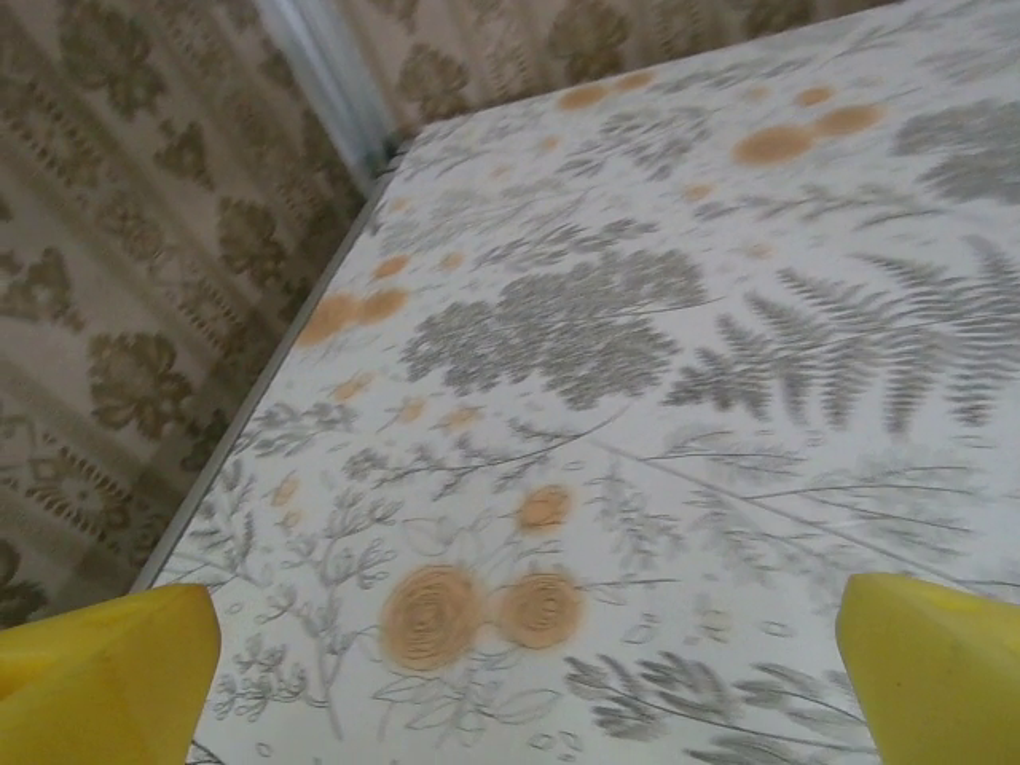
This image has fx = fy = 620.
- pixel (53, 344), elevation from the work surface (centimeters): 6.7
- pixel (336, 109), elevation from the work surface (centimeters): 3.6
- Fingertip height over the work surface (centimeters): 10.6
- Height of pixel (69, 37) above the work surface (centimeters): 17.0
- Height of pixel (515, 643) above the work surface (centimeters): 0.0
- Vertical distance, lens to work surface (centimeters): 19.3
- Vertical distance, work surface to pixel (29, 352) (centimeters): 7.3
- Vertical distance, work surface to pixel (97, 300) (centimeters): 6.6
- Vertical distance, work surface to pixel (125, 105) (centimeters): 13.0
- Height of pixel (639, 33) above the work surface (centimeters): 1.6
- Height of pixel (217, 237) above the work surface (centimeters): 3.8
